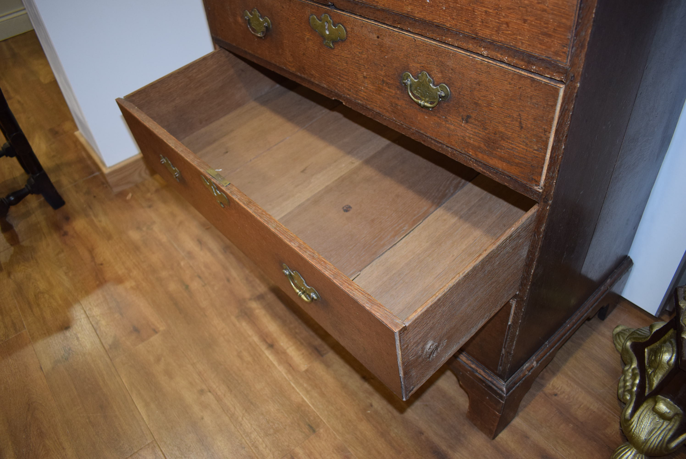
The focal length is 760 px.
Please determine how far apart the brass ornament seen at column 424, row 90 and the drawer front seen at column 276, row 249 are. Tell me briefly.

About 0.40 metres.

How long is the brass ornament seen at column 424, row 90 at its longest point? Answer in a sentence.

My estimate is 0.09 metres.

